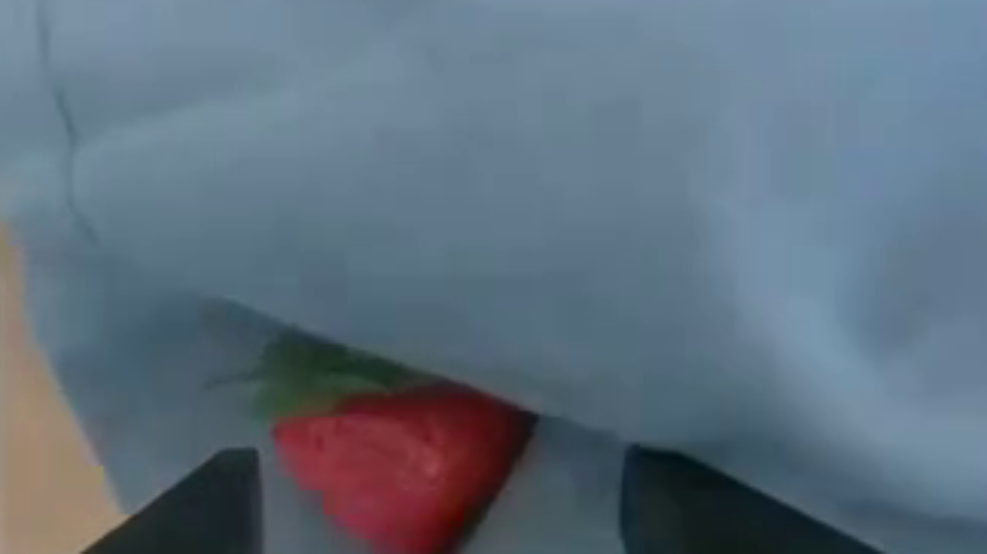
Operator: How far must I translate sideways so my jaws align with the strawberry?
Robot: Left 0.005m.
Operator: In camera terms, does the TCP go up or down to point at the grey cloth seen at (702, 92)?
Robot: Up.
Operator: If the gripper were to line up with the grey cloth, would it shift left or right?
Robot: Right.
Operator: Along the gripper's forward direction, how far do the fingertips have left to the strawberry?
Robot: Approx. 0.007m.
